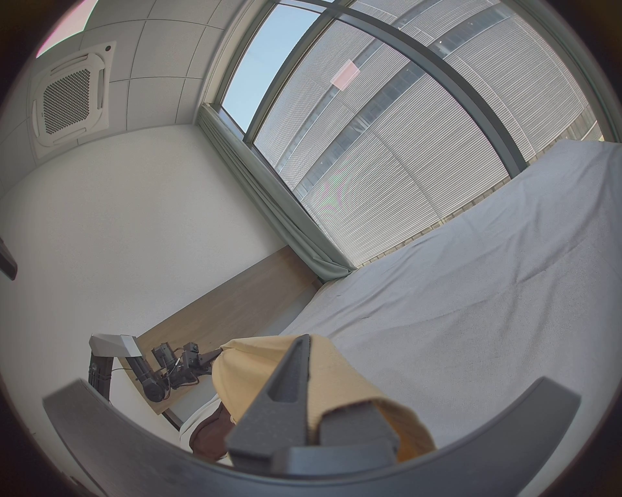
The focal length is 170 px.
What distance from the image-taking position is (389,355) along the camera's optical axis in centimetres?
33.6

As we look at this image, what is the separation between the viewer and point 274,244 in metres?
1.445

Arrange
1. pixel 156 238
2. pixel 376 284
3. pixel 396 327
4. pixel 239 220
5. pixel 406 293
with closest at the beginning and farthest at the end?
pixel 396 327, pixel 406 293, pixel 376 284, pixel 156 238, pixel 239 220

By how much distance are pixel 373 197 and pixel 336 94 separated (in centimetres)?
78.5

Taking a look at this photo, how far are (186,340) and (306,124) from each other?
1661 mm

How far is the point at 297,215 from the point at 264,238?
361mm

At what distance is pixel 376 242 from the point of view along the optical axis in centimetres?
116.5

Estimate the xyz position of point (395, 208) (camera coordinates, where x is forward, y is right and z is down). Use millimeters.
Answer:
(1011, 556, -259)

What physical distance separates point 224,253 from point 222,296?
0.331 meters

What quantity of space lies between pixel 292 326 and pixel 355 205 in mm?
914

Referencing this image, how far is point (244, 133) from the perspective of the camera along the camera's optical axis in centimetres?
154.4

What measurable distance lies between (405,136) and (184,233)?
160.5cm

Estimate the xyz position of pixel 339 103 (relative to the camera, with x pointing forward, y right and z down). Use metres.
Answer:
(0.927, 0.203, -1.002)

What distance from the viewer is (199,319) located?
0.832 metres

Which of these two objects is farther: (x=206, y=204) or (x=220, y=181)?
(x=220, y=181)

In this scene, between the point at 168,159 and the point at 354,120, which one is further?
the point at 168,159

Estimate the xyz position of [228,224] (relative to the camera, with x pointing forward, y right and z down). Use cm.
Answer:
(129.0, -66.8, -19.8)

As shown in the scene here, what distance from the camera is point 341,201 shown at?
3.972 feet

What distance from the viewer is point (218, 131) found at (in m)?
1.408

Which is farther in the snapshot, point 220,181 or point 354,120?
point 220,181

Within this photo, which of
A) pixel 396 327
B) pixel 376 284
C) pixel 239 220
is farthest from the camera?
pixel 239 220

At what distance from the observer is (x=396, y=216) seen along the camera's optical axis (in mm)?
1026

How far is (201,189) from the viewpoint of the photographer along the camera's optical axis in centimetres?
128.4
